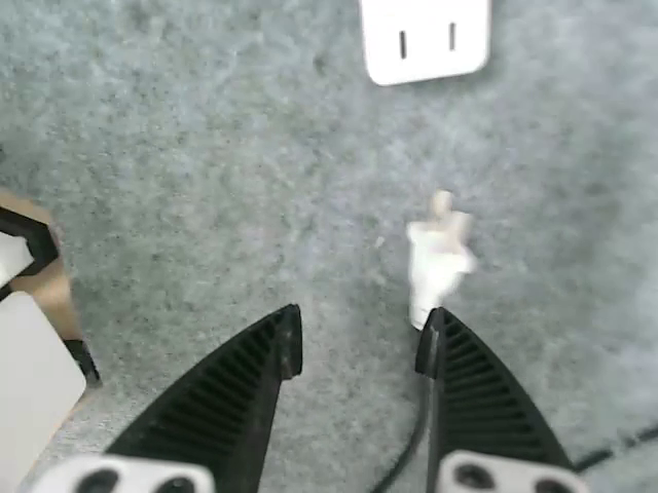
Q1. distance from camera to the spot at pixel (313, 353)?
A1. The z-distance from the camera to the spot at pixel (313, 353) is 187 mm.

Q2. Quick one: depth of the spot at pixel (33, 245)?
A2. In this image, the depth of the spot at pixel (33, 245) is roughly 165 mm.

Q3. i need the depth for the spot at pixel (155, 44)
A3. The spot at pixel (155, 44) is at a depth of 137 mm.

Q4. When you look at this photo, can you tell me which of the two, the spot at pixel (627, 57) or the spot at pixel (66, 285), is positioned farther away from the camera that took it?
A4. In this photo, of the spot at pixel (627, 57) and the spot at pixel (66, 285), the more distant one is the spot at pixel (66, 285).

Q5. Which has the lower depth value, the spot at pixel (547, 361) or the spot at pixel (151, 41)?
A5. For the spot at pixel (547, 361) versus the spot at pixel (151, 41), closer to the camera is the spot at pixel (151, 41).

